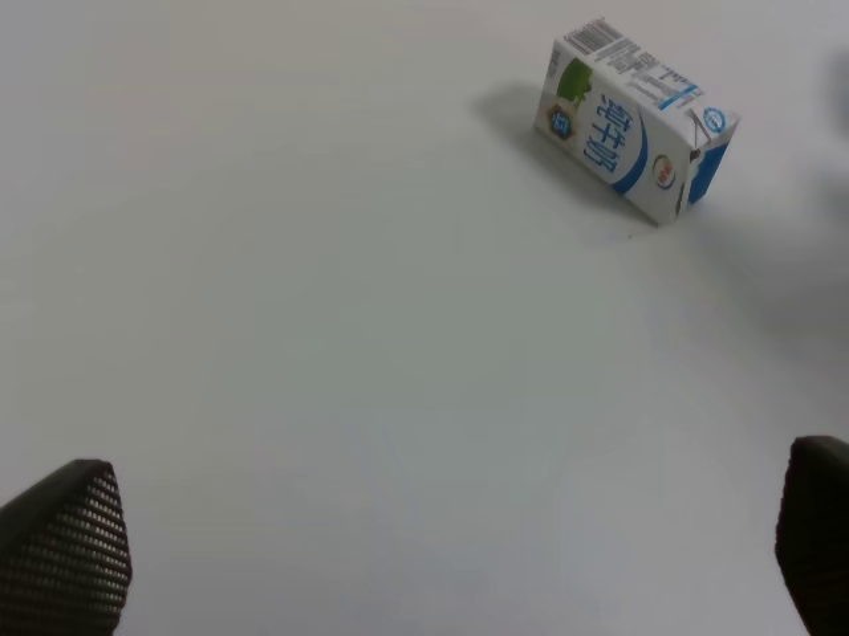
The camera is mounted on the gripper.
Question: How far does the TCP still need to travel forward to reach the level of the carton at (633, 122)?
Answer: 339 millimeters

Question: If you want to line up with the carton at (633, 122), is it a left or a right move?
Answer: Right

